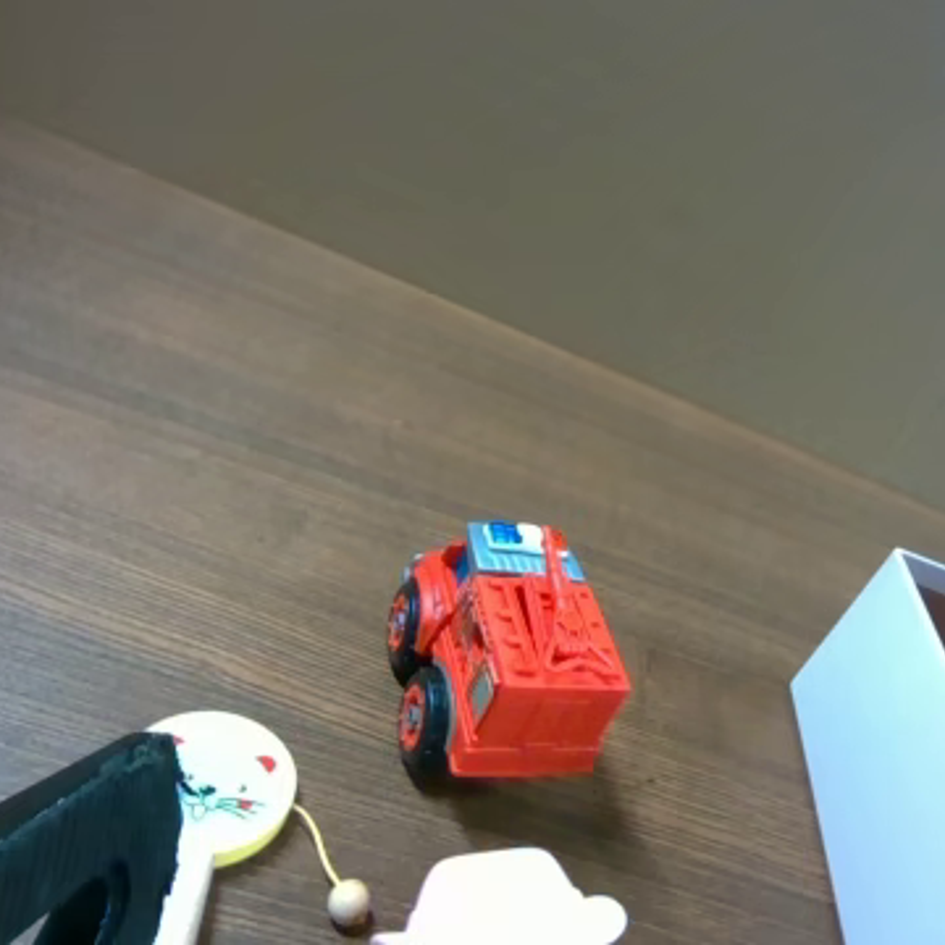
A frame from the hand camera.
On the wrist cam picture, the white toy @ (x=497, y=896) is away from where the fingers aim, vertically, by 122 mm down.
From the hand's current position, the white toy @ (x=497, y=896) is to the left.
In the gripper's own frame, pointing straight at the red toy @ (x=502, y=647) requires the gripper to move down.
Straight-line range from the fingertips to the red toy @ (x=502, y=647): 167 mm.
